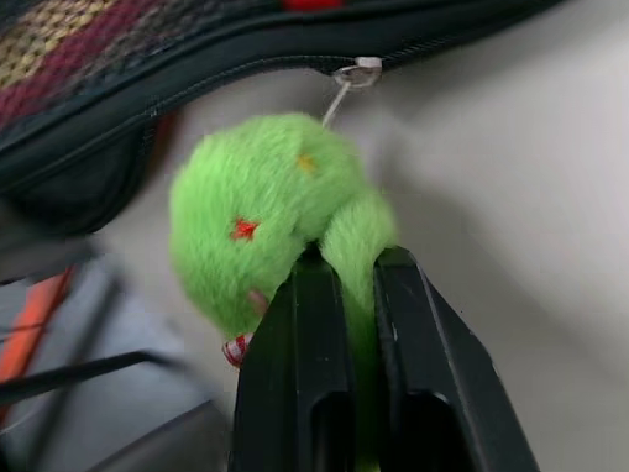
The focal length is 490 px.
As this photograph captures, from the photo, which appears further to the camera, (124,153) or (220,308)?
(124,153)

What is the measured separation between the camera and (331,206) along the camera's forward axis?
8.9cm

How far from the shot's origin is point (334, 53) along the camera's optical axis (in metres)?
0.121

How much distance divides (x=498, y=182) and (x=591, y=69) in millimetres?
39

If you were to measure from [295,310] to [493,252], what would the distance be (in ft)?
0.239

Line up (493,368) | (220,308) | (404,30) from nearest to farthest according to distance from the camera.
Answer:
(493,368), (220,308), (404,30)

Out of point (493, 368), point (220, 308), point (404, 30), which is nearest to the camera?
point (493, 368)

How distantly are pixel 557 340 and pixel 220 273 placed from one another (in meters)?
0.084

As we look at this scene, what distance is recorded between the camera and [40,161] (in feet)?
0.433

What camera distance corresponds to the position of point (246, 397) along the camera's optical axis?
0.063 m

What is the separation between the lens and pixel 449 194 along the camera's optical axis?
0.129 metres

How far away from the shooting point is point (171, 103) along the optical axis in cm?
12.6

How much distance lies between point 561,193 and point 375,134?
50mm

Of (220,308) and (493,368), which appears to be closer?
(493,368)

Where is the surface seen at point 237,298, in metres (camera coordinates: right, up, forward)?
(-0.014, -0.011, 0.088)

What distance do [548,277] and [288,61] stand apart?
84 millimetres

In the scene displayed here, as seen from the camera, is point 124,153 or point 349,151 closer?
point 349,151

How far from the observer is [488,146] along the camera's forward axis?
130mm

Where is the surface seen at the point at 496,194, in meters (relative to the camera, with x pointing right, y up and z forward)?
(0.047, 0.011, 0.128)

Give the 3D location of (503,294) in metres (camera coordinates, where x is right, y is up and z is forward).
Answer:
(0.047, -0.015, 0.124)

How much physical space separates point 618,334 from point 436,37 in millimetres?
85

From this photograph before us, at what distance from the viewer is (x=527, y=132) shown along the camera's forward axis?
0.129 meters

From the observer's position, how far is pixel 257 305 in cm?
8.8
